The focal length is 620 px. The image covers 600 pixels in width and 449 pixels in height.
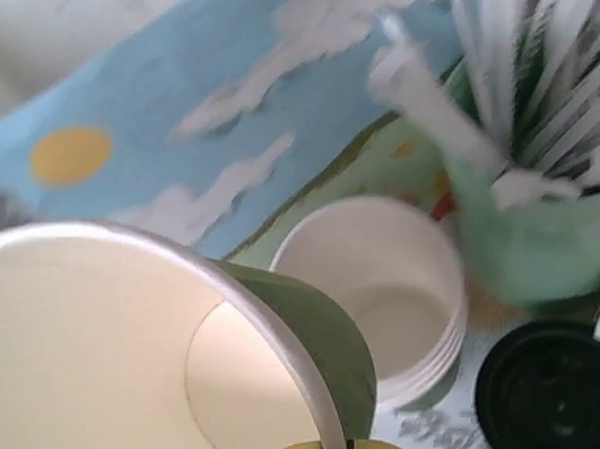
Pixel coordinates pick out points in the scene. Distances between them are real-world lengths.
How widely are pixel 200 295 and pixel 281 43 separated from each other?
0.120 m

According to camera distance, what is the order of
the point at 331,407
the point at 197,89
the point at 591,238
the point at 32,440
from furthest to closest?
the point at 591,238 > the point at 197,89 > the point at 32,440 > the point at 331,407

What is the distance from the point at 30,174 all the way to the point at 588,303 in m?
0.319

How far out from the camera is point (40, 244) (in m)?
0.099

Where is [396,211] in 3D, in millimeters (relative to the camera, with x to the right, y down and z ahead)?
(44, -6, 278)

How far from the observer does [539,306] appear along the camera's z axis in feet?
1.245

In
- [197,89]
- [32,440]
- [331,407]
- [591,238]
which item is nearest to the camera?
[331,407]

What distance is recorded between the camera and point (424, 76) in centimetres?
23.2

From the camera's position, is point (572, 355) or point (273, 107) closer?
point (273, 107)

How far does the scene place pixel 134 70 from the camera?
0.218 meters

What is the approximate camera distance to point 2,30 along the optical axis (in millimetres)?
297

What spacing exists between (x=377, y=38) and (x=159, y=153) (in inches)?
4.14

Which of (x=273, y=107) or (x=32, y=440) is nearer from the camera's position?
(x=32, y=440)

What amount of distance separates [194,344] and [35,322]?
5.8 cm

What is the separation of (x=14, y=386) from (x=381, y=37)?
0.674 feet

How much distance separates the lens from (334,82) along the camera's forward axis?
277 millimetres

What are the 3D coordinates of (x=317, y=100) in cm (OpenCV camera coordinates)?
(0.8, -5.6, 27.9)

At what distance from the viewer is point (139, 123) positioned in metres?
0.238

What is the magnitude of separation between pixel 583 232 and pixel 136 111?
0.211m

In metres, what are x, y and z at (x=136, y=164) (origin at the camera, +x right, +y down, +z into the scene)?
(-0.066, -0.024, 0.253)

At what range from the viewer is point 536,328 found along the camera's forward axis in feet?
1.132

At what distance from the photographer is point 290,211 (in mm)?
334

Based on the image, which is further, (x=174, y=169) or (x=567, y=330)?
(x=567, y=330)
